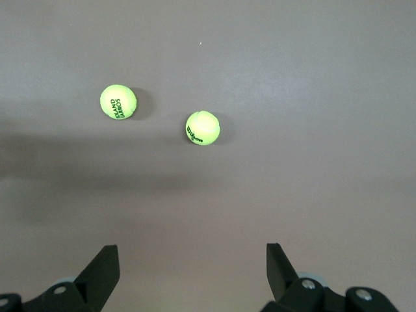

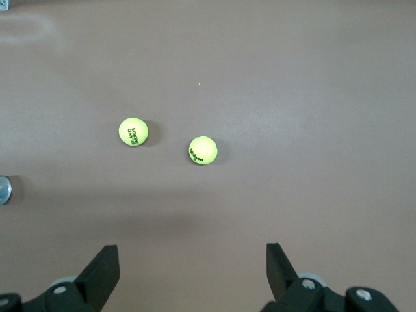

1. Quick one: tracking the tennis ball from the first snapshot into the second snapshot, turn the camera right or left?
Left
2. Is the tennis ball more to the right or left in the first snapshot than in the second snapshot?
Right
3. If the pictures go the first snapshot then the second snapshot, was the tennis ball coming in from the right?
Yes
